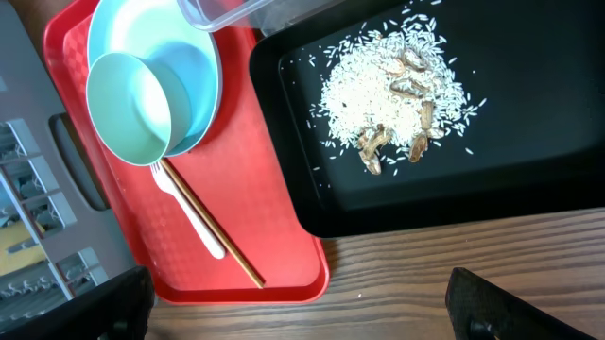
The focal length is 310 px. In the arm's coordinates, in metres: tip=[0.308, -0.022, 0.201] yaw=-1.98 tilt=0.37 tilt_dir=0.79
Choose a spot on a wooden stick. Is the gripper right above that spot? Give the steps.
Wooden stick: pixel (204, 215)
Going straight down, the gripper lands at: (377, 147)
Offset right in the picture: about -0.204 m
Offset up in the picture: about -0.108 m
Picture right, in the arm's axes = (cos(yaw), sin(yaw)) = (cos(-1.98), sin(-1.98)) = (-0.398, -0.917)
Picture up, in the arm's axes = (-sin(yaw), cos(yaw)) = (0.917, -0.398)
Move = offset right * picture right + offset up * picture up = -0.204 * (-0.398, -0.917) + (-0.108) * (0.917, -0.398) = (-0.018, 0.230) m
Goal = tip + move = (0.308, -0.022) + (-0.018, 0.230) = (0.290, 0.208) m
Distance to move = sqrt((-0.018)^2 + 0.230^2) = 0.231 m
Lined up (within 0.02 m)? 0.231 >= 0.02, so no
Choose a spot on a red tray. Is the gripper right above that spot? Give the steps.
Red tray: pixel (230, 171)
Going straight down, the gripper lands at: (377, 147)
Offset right in the picture: about -0.164 m
Offset up in the picture: about -0.046 m
Picture right, in the arm's axes = (cos(yaw), sin(yaw)) = (cos(-1.98), sin(-1.98)) = (-0.398, -0.917)
Picture up, in the arm's axes = (-sin(yaw), cos(yaw)) = (0.917, -0.398)
Move = offset right * picture right + offset up * picture up = -0.164 * (-0.398, -0.917) + (-0.046) * (0.917, -0.398) = (0.023, 0.169) m
Goal = tip + move = (0.308, -0.022) + (0.023, 0.169) = (0.331, 0.147) m
Distance to move = sqrt(0.023^2 + 0.169^2) = 0.171 m
Lined up (within 0.02 m)? 0.171 >= 0.02, so no
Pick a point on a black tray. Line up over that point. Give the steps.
Black tray: pixel (527, 42)
Going straight down, the gripper lands at: (377, 147)
Offset right in the picture: about 0.100 m
Offset up in the picture: about 0.086 m
Picture right, in the arm's axes = (cos(yaw), sin(yaw)) = (cos(-1.98), sin(-1.98)) = (-0.398, -0.917)
Picture up, in the arm's axes = (-sin(yaw), cos(yaw)) = (0.917, -0.398)
Move = offset right * picture right + offset up * picture up = 0.100 * (-0.398, -0.917) + 0.086 * (0.917, -0.398) = (0.039, -0.126) m
Goal = tip + move = (0.308, -0.022) + (0.039, -0.126) = (0.347, -0.148) m
Distance to move = sqrt(0.039^2 + (-0.126)^2) = 0.132 m
Lined up before moving (within 0.02 m)? 0.132 >= 0.02, so no
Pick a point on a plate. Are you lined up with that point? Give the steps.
Plate: pixel (142, 28)
Going straight down, the gripper lands at: (377, 147)
Offset right in the picture: about -0.262 m
Offset up in the picture: about 0.110 m
Picture right, in the arm's axes = (cos(yaw), sin(yaw)) = (cos(-1.98), sin(-1.98)) = (-0.398, -0.917)
Picture up, in the arm's axes = (-sin(yaw), cos(yaw)) = (0.917, -0.398)
Move = offset right * picture right + offset up * picture up = -0.262 * (-0.398, -0.917) + 0.110 * (0.917, -0.398) = (0.205, 0.196) m
Goal = tip + move = (0.308, -0.022) + (0.205, 0.196) = (0.513, 0.174) m
Distance to move = sqrt(0.205^2 + 0.196^2) = 0.284 m
Lined up (within 0.02 m)? 0.284 >= 0.02, so no
